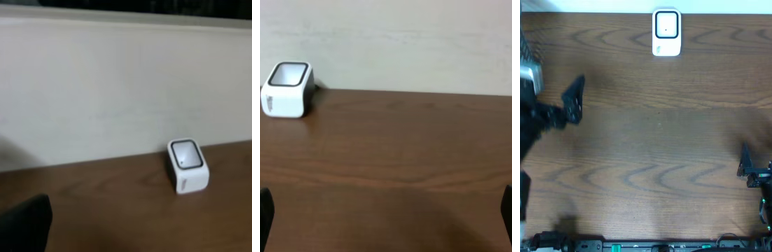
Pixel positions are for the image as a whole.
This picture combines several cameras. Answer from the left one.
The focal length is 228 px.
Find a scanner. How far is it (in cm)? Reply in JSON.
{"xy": [187, 166], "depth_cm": 57.1}
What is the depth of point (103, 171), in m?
0.614
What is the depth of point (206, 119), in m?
0.681
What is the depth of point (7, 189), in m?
0.533
